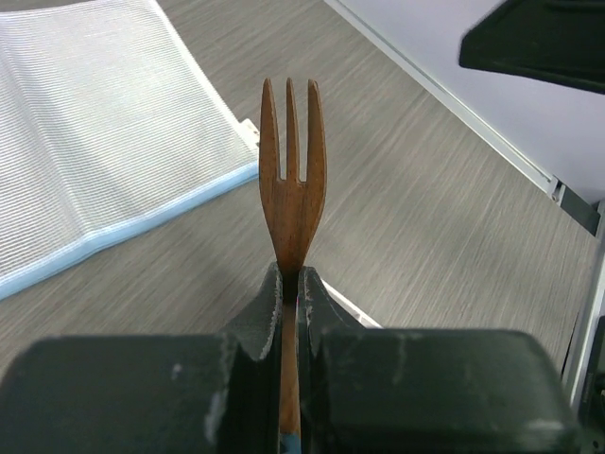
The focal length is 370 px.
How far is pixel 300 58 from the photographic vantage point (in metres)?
0.43

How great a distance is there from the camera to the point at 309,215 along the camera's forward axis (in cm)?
13.1

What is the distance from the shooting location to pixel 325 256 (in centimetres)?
34.2

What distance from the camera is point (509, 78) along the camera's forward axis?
19.46 inches

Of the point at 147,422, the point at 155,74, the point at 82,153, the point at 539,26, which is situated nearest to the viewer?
the point at 147,422

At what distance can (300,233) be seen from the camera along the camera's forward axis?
0.13 metres

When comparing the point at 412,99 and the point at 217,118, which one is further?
the point at 412,99

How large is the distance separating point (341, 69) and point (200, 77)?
16.9 cm

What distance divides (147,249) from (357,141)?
24.2 cm

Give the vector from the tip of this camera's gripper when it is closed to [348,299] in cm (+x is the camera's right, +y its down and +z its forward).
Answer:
(4.4, 4.5, 18.3)

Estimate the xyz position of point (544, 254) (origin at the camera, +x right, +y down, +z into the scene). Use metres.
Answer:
(0.284, 0.030, 0.434)

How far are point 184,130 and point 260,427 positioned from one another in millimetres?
323

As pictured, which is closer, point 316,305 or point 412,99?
point 316,305

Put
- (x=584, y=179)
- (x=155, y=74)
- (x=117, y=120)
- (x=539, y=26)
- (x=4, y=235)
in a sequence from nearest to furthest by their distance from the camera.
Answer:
(x=539, y=26)
(x=4, y=235)
(x=117, y=120)
(x=155, y=74)
(x=584, y=179)

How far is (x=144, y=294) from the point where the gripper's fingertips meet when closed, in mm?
179

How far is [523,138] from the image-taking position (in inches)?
20.62

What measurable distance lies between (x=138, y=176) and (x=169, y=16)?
19.7 cm

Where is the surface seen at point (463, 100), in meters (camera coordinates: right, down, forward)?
(0.230, -0.185, 0.530)

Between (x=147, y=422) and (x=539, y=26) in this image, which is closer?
(x=147, y=422)

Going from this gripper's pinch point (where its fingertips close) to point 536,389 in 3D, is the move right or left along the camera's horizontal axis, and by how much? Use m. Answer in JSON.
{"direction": "right", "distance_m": 0.023}

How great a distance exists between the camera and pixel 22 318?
0.25 metres

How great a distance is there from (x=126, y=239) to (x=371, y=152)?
0.26m

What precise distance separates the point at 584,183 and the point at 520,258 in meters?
0.21

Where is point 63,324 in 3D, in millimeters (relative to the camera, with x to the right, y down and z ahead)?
(-168, 67, 257)

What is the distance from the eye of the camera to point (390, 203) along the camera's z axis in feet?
1.28

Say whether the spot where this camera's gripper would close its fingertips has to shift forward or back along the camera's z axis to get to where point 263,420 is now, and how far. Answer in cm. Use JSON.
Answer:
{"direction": "back", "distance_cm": 8.7}

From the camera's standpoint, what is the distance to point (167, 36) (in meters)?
0.38
